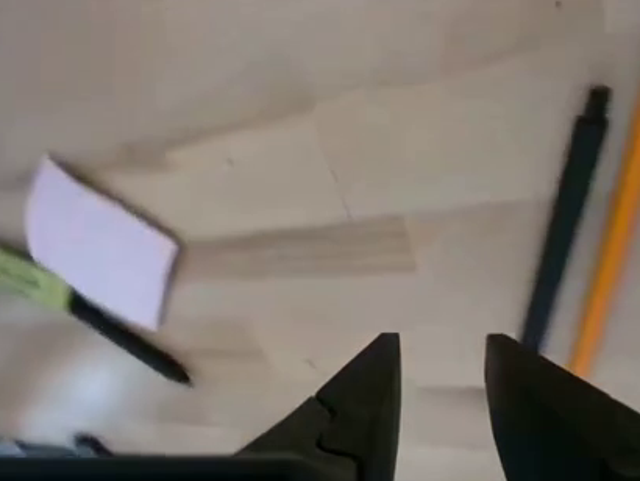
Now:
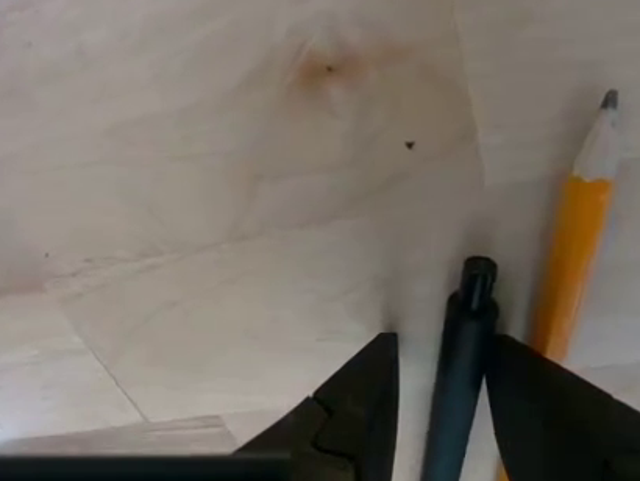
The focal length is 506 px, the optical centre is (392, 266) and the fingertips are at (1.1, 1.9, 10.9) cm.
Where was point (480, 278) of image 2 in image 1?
[597, 96]
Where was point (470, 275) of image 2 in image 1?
[590, 94]
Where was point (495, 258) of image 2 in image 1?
[609, 84]
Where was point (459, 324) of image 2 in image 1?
[582, 134]
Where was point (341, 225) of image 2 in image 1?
[505, 62]
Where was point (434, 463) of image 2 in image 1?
[551, 249]
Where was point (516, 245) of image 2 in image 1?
[624, 74]
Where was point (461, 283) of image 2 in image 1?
[585, 105]
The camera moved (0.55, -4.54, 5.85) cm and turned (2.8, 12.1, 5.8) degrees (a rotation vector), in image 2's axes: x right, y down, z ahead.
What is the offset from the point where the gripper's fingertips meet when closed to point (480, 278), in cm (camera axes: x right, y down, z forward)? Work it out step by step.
Same point in image 1: (597, 96)
Lens distortion: small
Corrected for the turn = (597, 96) rotated by (-2.8, -12.1, -5.8) degrees = (464, 119)
Parallax in y = 119 - 278 = -159 px
Pixels from centre = 119 - 266 = -147 px
Depth = (focal length × move down - pixels from centre × move ahead) / parallax = (506 × (-4.54) - (-147) × 5.85) / (-159) = (-2297.24 - (-859.95)) / (-159) = -1437.29 / (-159) = 9.0 cm
Right of the camera = (x - centre x) × depth / focal length = (480 - 392) × 9.0 / 506 = 1.6 cm
Down from the camera = (y - centre y) × depth / focal length = (278 - 266) × 9.0 / 506 = 0.2 cm
Offset = (right, down, depth) - fingertips = (1.6, 0.2, 9.0) - (1.1, 1.9, 10.9) = (0.5, -1.7, -1.9) cm
Between the fingers? no
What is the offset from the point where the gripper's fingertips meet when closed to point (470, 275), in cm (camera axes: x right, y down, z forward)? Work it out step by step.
Same point in image 1: (590, 94)
Lens distortion: small
Corrected for the turn = (590, 94) rotated by (-2.8, -12.1, -5.8) degrees = (457, 117)
Parallax in y = 117 - 275 = -158 px
Pixels from centre = 117 - 266 = -149 px
Depth = (focal length × move down - pixels from centre × move ahead) / parallax = (506 × (-4.54) - (-149) × 5.85) / (-158) = (-2297.24 - (-871.65)) / (-158) = -1425.59 / (-158) = 9.0 cm
Right of the camera = (x - centre x) × depth / focal length = (470 - 392) × 9.0 / 506 = 1.4 cm
Down from the camera = (y - centre y) × depth / focal length = (275 - 266) × 9.0 / 506 = 0.2 cm
Offset = (right, down, depth) - fingertips = (1.4, 0.2, 9.0) - (1.1, 1.9, 10.9) = (0.3, -1.7, -1.9) cm
Between the fingers? no
